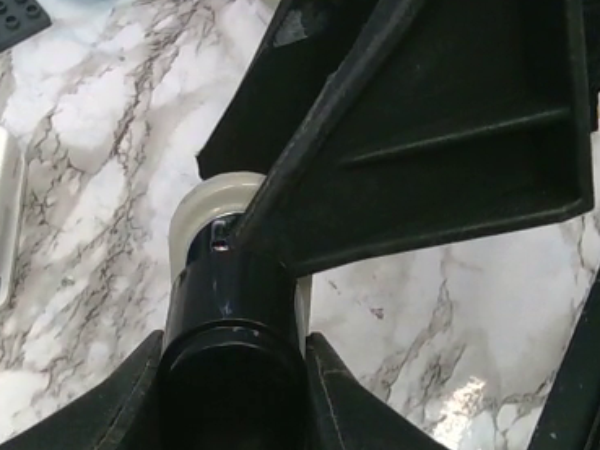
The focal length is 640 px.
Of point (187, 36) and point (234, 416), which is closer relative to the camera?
point (234, 416)

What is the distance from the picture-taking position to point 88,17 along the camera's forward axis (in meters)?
0.449

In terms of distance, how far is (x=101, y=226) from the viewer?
0.382 m

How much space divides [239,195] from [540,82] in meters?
0.077

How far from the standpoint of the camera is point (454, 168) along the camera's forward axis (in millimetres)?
149

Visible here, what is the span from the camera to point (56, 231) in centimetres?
37.7

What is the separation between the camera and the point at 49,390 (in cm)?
33.6

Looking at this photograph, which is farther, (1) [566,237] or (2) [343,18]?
(1) [566,237]

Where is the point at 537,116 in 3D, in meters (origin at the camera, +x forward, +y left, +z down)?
(0.139, -0.050, -0.023)

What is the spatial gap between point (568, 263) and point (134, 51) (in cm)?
31.9

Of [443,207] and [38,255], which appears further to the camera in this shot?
[38,255]

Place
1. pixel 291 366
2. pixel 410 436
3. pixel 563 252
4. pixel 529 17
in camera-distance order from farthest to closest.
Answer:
pixel 563 252
pixel 529 17
pixel 291 366
pixel 410 436

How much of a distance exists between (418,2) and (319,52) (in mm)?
85

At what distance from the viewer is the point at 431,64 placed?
0.455 ft

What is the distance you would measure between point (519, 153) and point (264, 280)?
6.8 cm

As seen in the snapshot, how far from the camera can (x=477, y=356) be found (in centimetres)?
37.4

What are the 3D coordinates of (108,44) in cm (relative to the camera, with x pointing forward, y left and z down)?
(44.1, 13.3, -12.4)

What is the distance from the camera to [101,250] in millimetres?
375

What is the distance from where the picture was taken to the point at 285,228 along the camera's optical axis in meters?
0.146

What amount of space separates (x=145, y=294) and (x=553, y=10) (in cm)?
28.8

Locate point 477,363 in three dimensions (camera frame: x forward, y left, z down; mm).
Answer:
(372, -103, 81)

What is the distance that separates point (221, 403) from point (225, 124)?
0.388ft

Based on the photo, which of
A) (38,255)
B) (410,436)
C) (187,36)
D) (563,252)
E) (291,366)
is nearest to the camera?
(410,436)
